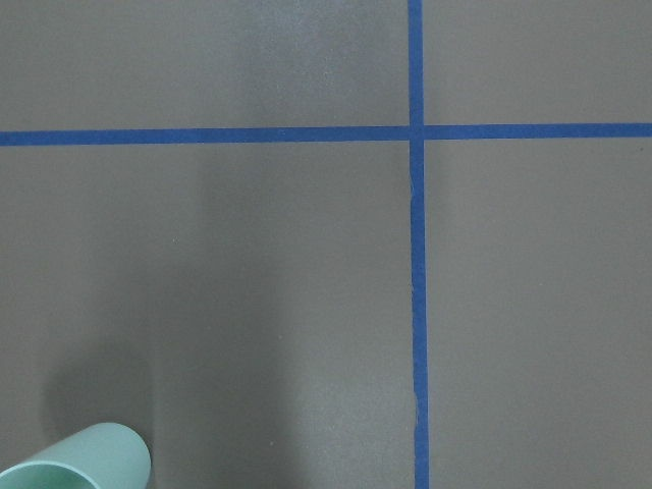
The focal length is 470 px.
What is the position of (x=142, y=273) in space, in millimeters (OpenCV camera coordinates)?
(-127, 21, 323)

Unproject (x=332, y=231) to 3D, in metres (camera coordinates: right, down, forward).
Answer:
(0.004, -0.008, 0.326)

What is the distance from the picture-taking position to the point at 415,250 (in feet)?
1.072

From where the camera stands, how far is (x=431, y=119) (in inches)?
12.87

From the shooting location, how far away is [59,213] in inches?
12.68

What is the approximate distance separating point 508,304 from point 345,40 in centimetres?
21.6

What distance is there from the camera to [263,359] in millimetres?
325

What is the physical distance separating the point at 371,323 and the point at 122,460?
176 mm

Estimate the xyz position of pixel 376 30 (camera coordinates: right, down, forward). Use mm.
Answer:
(35, -148, 326)

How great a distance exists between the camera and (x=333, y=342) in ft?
1.068

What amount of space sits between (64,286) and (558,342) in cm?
34.5

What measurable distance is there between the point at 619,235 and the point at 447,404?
0.169 m

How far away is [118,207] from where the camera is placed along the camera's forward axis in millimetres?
323

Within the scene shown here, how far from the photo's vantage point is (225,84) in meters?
0.324

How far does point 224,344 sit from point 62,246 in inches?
5.12

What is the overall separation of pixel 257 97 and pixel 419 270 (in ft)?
0.539

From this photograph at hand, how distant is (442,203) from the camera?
12.87 inches

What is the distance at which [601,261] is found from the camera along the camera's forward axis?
0.329 metres
